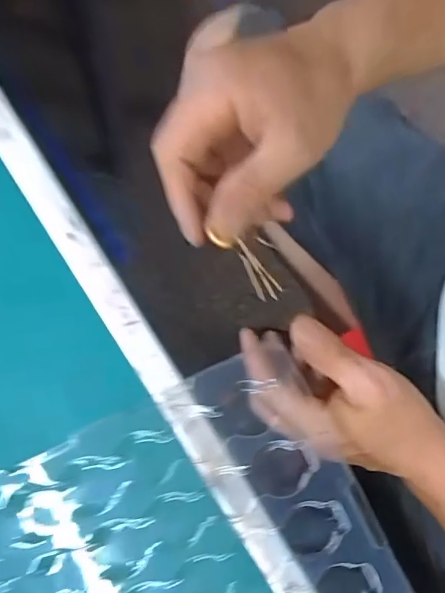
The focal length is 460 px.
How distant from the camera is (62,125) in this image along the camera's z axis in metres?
1.207

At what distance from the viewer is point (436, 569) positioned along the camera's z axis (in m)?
0.343

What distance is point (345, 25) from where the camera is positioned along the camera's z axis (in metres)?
0.299

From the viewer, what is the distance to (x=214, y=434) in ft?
0.843

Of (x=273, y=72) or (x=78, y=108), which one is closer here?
(x=273, y=72)

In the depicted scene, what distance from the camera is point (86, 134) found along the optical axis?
3.968 ft

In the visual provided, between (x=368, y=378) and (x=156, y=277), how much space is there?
900 millimetres

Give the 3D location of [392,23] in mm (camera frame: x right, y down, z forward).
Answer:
(97, -135, 300)

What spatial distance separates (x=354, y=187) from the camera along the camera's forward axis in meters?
0.469

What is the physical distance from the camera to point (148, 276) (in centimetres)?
113.6

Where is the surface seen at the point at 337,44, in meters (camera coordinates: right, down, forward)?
(0.065, -0.120, 0.293)

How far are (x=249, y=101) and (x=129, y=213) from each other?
0.887 m

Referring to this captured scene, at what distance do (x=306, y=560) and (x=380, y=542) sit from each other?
0.042 metres

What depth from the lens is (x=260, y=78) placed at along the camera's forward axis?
27.3 cm

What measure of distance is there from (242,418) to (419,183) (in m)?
0.315

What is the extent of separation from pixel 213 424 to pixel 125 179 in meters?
0.973

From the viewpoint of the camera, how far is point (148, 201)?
1.155m

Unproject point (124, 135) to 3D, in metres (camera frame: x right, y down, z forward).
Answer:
(-0.189, -0.302, 1.236)

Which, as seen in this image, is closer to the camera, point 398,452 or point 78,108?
point 398,452

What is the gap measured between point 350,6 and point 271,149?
0.314 ft
